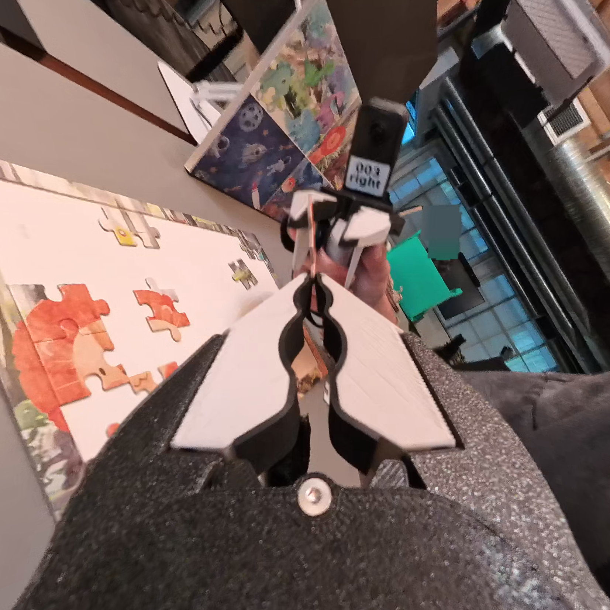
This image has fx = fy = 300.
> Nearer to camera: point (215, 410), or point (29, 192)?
Point (215, 410)
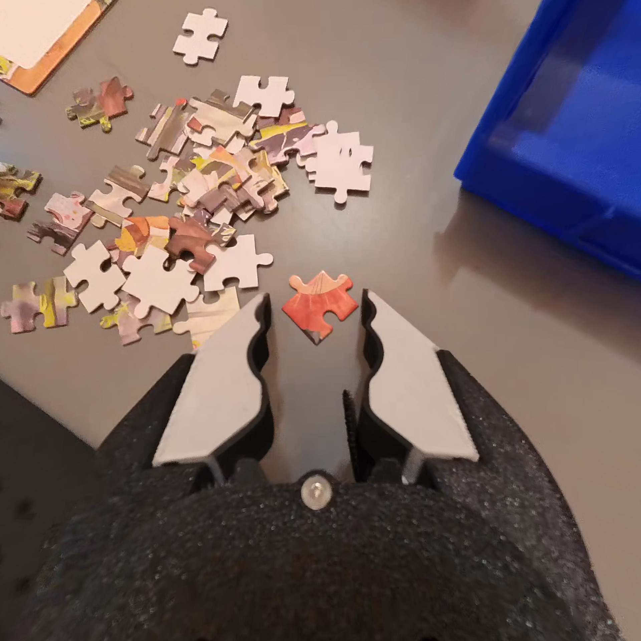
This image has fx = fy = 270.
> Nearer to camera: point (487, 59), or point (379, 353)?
Point (379, 353)
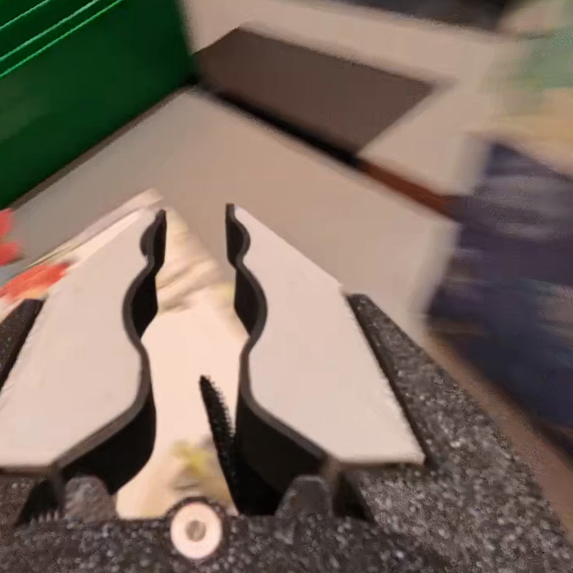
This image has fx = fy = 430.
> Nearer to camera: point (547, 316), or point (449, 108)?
Point (547, 316)
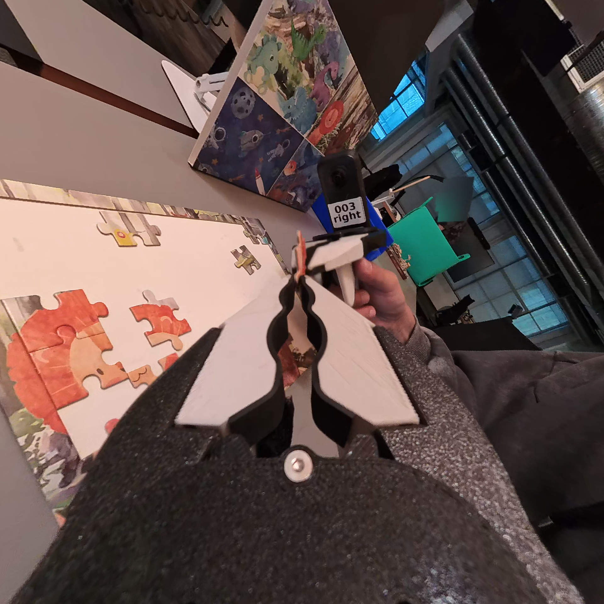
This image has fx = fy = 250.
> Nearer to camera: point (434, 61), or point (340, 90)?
Point (340, 90)
